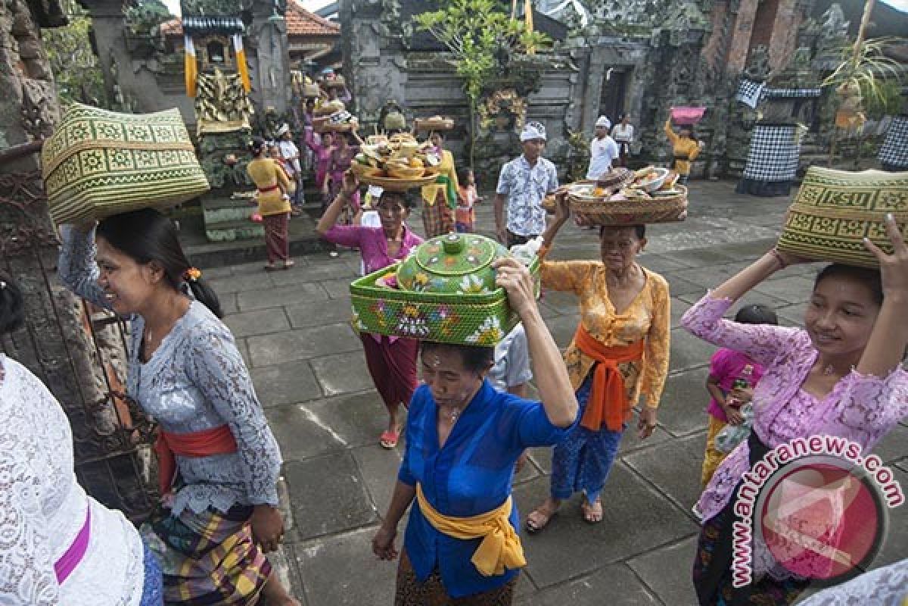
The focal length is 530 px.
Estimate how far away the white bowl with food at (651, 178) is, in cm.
256.4
